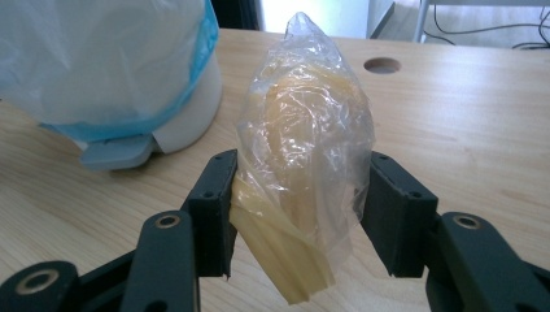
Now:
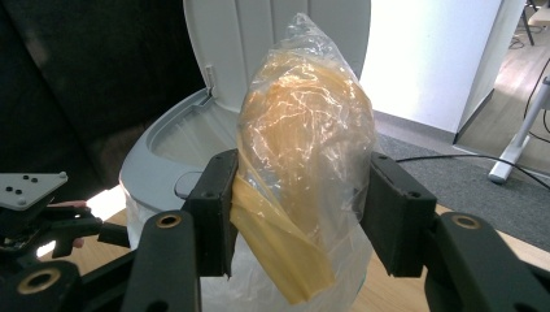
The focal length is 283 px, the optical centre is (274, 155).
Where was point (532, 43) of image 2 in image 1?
out of view
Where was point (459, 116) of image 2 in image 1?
[365, 26]
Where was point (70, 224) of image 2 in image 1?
moved
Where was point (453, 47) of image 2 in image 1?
out of view
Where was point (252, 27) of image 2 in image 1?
out of view
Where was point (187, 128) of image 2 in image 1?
out of view
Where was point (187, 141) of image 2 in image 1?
out of view
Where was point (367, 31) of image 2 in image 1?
out of view
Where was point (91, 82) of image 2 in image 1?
out of view
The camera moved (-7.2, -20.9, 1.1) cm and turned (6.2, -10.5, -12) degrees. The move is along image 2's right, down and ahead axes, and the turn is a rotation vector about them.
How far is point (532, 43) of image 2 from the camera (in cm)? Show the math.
Same point in image 1: out of view, so can't triangulate
Depth: about 286.1 cm
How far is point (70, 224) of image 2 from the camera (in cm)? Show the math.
Same point in image 1: it moved, so can't triangulate
Depth: about 31.0 cm
